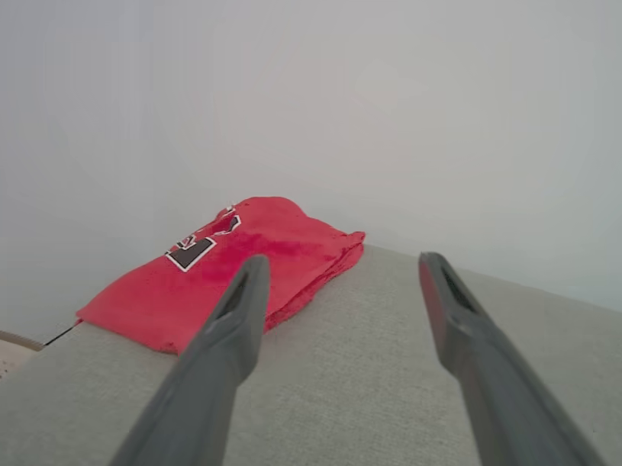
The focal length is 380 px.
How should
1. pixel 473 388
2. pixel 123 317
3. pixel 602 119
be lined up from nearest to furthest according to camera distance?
pixel 473 388
pixel 123 317
pixel 602 119

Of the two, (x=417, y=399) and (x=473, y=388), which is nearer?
(x=473, y=388)

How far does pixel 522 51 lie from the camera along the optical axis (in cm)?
49.8

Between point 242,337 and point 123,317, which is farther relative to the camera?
point 123,317

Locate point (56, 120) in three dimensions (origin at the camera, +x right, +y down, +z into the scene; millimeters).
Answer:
(-441, -197, 674)

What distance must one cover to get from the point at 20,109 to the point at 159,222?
0.343 meters

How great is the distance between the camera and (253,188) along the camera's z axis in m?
0.742

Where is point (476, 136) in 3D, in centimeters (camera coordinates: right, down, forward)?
(25.9, -15.0, 56.0)

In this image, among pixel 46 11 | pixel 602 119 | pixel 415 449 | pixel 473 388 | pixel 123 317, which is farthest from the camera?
pixel 46 11

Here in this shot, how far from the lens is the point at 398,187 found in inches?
24.86

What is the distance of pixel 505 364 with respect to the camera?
0.067m

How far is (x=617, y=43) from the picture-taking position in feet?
1.498

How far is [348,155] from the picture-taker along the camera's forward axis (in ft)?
2.109

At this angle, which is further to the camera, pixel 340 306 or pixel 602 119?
pixel 602 119

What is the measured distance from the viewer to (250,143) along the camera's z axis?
70.9 centimetres

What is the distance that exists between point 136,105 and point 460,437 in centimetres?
81.6

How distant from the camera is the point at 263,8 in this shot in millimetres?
607

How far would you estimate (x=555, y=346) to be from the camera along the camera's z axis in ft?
1.142

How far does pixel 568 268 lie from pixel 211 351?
0.672 metres

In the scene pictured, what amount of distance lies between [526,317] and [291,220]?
0.304m

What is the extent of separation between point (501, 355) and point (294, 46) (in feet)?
2.096

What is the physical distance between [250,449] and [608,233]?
60.0 centimetres

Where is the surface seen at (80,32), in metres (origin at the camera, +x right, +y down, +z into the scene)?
(-0.399, -0.348, 0.655)
